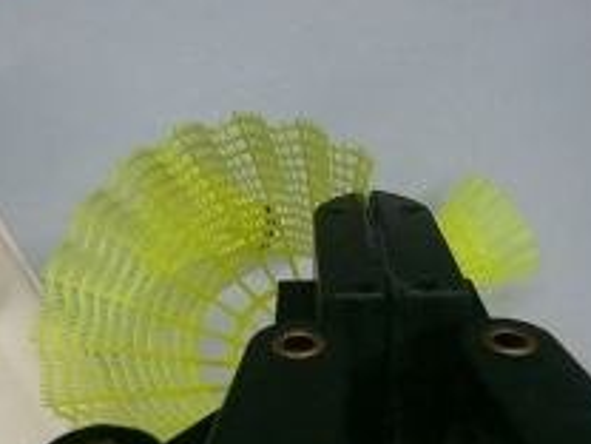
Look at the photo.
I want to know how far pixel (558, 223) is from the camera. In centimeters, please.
approximately 38.0 cm
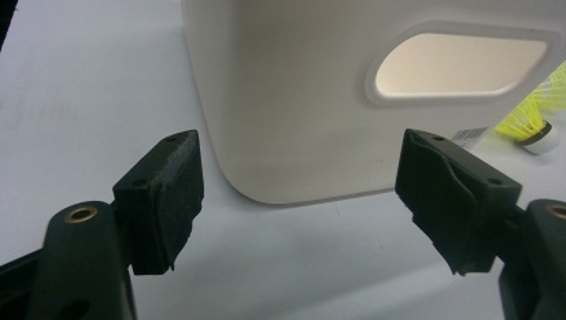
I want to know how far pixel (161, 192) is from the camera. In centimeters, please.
approximately 7.5 cm
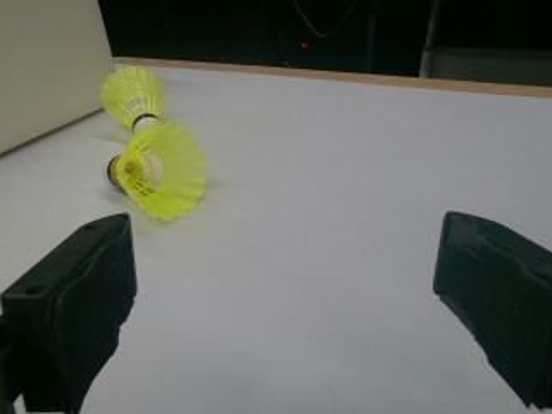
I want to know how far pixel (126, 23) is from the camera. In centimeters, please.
approximately 181.1 cm
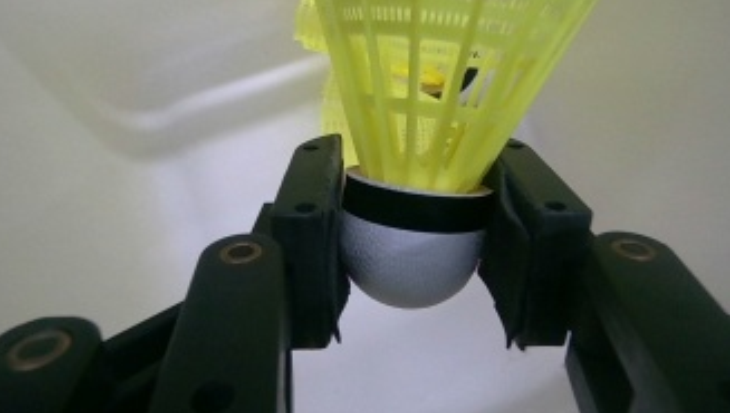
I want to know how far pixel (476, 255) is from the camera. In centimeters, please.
approximately 9.7 cm
